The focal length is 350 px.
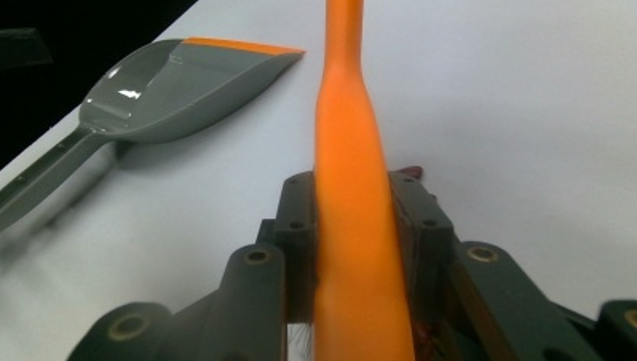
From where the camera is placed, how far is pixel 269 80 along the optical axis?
0.864ft

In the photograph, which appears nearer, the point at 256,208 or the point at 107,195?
the point at 256,208

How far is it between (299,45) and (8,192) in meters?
0.238

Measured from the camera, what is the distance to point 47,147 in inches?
14.07

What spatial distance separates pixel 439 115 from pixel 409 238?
126 mm

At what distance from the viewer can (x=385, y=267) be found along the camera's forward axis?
7.8cm

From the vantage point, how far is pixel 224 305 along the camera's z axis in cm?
5.6

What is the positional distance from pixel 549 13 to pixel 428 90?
0.278 feet

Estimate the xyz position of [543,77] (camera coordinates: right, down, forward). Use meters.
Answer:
(0.115, -0.052, 0.176)

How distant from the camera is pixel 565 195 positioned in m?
0.137

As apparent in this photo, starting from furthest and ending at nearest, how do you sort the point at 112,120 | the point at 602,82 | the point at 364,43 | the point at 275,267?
the point at 112,120
the point at 364,43
the point at 602,82
the point at 275,267

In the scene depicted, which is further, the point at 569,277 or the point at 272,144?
the point at 272,144

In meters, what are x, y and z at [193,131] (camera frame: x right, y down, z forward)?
(-0.095, -0.037, 0.264)

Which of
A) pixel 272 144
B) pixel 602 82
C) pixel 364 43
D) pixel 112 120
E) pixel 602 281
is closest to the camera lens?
pixel 602 281

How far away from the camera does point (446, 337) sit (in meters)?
0.069

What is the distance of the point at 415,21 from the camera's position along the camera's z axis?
0.808 feet

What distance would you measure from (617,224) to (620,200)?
0.010 meters

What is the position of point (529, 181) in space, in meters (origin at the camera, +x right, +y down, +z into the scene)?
(0.089, 0.000, 0.146)

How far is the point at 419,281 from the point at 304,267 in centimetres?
2.5

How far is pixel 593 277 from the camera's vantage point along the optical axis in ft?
0.385

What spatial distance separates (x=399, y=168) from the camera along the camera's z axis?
0.575 ft

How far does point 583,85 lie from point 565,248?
3.45 inches

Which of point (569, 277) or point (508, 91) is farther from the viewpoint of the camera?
point (508, 91)
